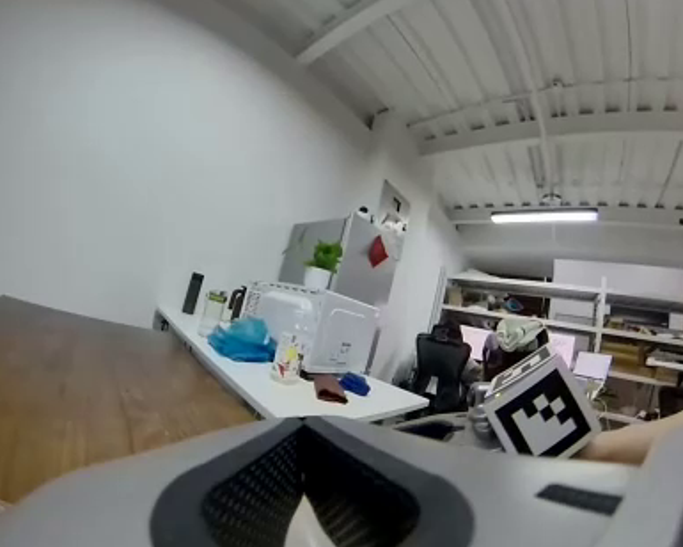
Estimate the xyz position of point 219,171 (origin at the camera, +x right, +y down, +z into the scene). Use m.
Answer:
(-0.655, -0.573, 1.320)

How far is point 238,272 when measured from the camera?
1.46m

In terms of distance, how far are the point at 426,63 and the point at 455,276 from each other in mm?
2611

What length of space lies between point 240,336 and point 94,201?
3.133 ft

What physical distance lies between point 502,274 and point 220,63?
4939 millimetres

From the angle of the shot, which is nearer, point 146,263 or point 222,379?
point 222,379

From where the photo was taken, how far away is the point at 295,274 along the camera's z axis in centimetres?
156.0

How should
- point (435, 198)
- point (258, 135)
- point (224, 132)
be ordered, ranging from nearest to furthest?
point (224, 132), point (258, 135), point (435, 198)

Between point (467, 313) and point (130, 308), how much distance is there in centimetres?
360.4

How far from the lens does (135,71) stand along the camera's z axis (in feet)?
2.99

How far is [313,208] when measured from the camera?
6.057 ft

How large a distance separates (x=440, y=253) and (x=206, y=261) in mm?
2991

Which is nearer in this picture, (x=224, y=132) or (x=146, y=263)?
(x=146, y=263)

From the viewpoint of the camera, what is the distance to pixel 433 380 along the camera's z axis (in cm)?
259.2

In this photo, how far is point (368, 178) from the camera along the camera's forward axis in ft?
7.20

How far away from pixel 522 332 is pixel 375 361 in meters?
1.28

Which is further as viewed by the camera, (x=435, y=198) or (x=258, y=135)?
(x=435, y=198)

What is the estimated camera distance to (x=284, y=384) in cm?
57.9

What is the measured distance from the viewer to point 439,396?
235.8cm

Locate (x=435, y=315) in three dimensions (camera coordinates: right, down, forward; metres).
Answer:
(1.255, 0.544, 3.521)

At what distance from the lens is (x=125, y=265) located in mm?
998

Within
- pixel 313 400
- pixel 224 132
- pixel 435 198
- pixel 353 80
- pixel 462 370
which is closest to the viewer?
pixel 313 400

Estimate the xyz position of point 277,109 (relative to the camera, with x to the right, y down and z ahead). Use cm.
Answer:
(-38.2, -107.8, 156.1)
